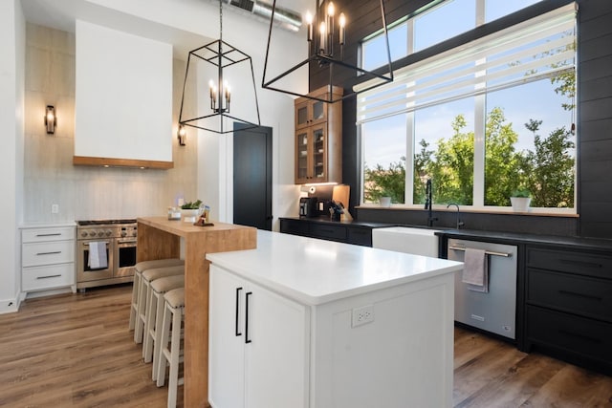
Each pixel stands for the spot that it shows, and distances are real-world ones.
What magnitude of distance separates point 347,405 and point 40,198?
15.8ft

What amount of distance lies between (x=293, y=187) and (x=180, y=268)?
318 cm

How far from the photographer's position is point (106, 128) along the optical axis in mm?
4305

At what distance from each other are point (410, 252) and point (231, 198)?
281 cm

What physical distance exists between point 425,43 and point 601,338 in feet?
11.4

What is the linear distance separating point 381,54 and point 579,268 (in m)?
3.64

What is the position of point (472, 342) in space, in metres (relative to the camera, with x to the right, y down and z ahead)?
(1.42, 1.18, 2.84)

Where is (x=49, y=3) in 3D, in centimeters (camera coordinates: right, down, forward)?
(-294, -230, 381)

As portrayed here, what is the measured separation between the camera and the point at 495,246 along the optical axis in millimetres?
2809

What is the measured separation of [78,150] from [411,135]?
417 cm

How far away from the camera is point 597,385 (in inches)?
86.4

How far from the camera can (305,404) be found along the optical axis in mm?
1158

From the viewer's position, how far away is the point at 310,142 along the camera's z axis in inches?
206

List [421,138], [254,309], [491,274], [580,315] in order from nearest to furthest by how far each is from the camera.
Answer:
[254,309] → [580,315] → [491,274] → [421,138]

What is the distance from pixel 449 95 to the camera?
3727mm

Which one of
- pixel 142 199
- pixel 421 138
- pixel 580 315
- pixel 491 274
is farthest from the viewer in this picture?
pixel 142 199

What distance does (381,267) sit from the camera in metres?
1.60

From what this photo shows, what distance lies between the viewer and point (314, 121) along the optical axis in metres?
5.18

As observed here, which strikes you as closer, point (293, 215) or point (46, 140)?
point (46, 140)

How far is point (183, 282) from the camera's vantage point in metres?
2.30

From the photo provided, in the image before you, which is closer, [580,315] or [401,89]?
[580,315]

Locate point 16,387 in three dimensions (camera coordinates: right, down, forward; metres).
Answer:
(-1.87, 1.19, 2.16)

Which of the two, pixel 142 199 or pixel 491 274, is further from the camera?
pixel 142 199
